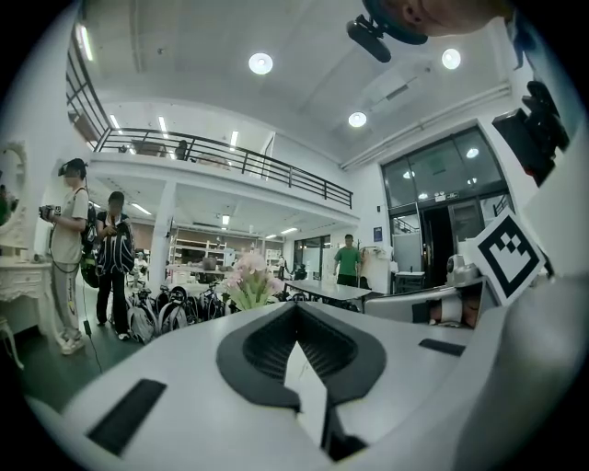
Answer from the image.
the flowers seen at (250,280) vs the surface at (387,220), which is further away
The surface at (387,220) is more distant.
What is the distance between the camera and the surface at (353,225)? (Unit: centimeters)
Its depth is about 433.2 centimeters.
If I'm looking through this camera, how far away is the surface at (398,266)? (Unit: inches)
Roughly 127.2 inches.
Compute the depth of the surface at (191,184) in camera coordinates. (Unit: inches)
Somewhere near 86.7 inches.
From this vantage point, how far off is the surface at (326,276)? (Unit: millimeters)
It's roughly 4806 millimeters from the lens.
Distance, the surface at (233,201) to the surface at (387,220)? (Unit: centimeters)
Estimated: 422.1 centimeters.
